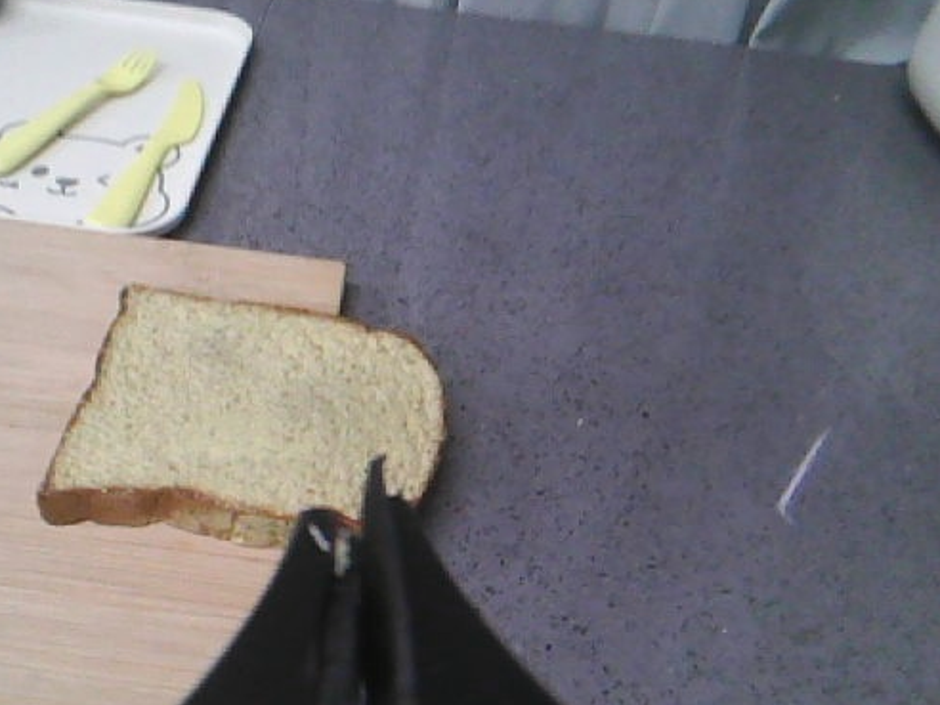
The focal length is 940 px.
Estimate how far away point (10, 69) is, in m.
0.596
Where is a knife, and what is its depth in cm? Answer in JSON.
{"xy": [127, 193], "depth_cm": 50.2}
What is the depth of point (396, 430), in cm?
36.6
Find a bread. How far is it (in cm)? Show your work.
Pixel: (224, 419)
Edges: (82, 402), (438, 456)
Span in the image = sqrt((438 - 82)^2 + (456 - 402)^2) = 360 px
Real span ≈ 13.9 cm
Distance from the camera = focal length * real span / span in the image = 940 * 13.9 / 360 = 36.3 cm
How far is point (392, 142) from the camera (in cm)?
58.2
